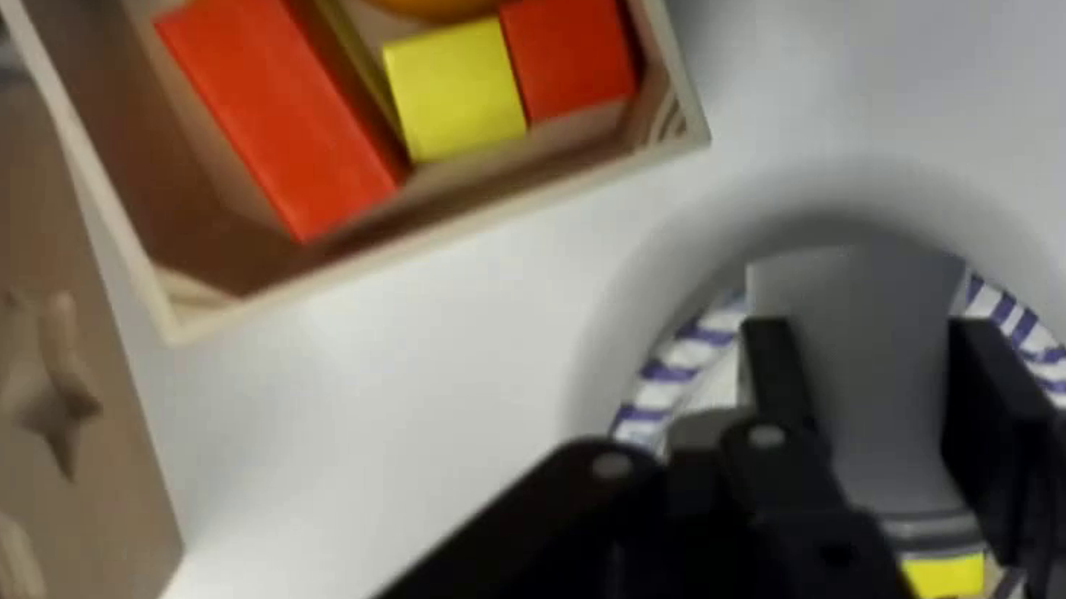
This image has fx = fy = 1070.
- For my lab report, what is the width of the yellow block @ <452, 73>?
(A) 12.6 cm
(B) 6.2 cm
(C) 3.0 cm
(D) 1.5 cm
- C
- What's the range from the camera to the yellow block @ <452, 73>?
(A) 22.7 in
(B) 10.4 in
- B
